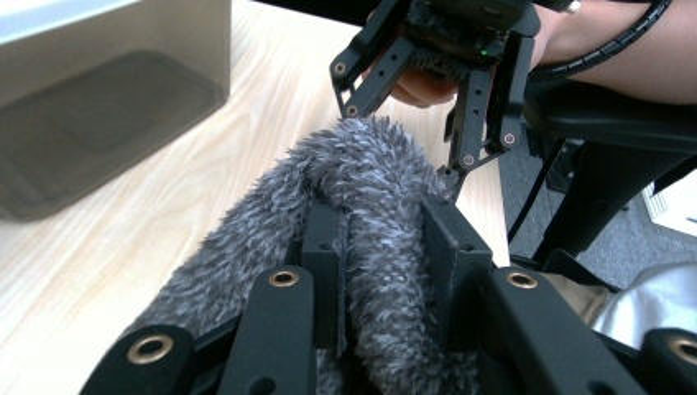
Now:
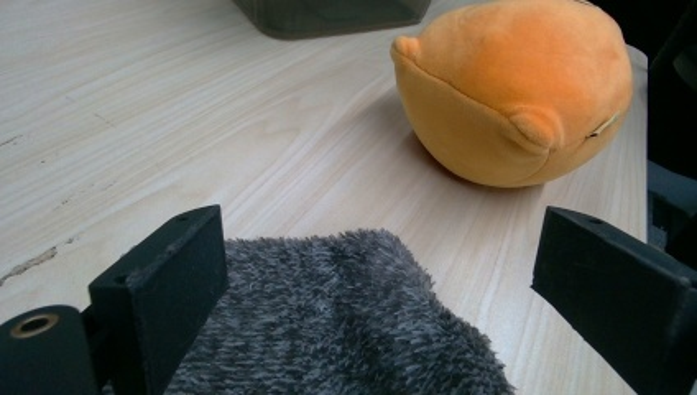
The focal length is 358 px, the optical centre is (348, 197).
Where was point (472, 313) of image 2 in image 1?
out of view
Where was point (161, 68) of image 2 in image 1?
out of view
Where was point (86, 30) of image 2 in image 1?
out of view
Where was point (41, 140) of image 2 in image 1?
out of view
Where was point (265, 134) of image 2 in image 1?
out of view
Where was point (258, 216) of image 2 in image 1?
out of view
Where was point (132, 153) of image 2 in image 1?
out of view
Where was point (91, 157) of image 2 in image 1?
out of view
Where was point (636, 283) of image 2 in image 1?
on the gripper
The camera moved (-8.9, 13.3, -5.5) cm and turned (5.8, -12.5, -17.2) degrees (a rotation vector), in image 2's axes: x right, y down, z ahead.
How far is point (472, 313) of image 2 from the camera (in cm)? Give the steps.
Match in image 1: out of view, so can't triangulate
Depth ≈ 17.9 cm
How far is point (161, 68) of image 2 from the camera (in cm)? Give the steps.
Match in image 1: out of view, so can't triangulate
Depth ≈ 26.5 cm
